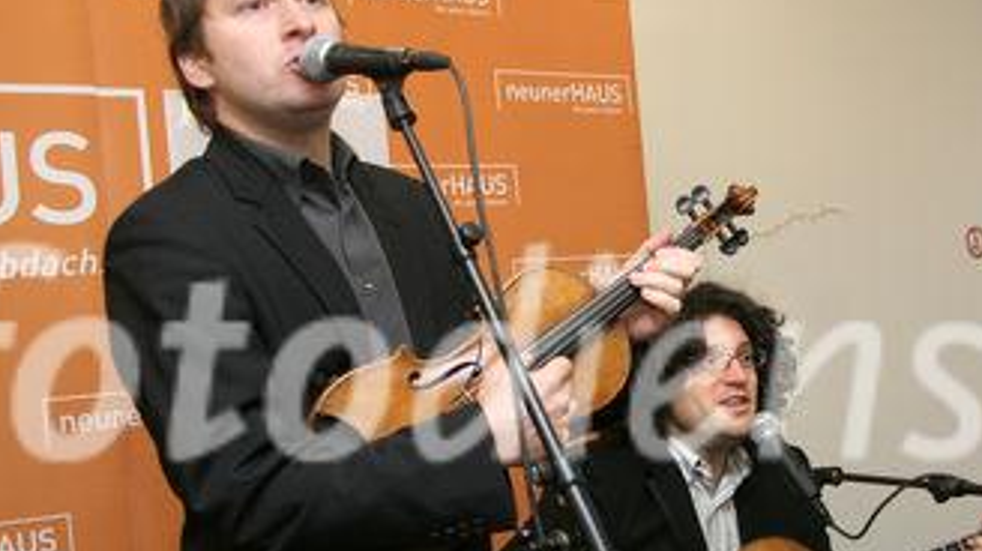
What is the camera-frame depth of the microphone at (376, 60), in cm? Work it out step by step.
Edge pixels: (299, 61), (451, 61)
Actual size across the line of sight ≈ 16.1 cm
Size in pixels = 451 − 299 = 152 px
Focal length ≈ 1320 px
Depth = focal length × actual size ÷ size in pixels = 1320 × 16.1 ÷ 152 = 139.8 cm
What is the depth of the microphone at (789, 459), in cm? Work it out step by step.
Edge pixels: (762, 411), (816, 498)
Actual size across the line of sight ≈ 21.9 cm
Size in pixels = √((816 − 762)² + (498 − 411)²) = 102 px
Depth = focal length × actual size ÷ size in pixels = 1320 × 21.9 ÷ 102 = 283.4 cm
